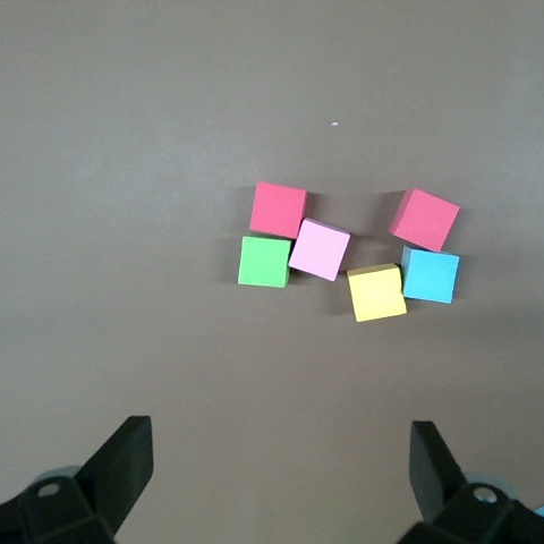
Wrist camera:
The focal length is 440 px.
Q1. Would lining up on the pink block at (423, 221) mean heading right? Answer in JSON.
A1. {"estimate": true}

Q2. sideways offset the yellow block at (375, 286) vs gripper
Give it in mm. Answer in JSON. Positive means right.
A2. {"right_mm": 91}

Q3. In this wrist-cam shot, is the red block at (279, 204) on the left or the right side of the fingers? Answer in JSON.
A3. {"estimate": "left"}

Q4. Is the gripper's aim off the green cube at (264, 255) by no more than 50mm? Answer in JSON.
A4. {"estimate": false}

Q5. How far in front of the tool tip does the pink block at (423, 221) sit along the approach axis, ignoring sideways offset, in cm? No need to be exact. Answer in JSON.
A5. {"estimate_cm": 37}

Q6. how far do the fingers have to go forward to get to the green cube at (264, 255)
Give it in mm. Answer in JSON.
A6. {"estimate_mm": 387}

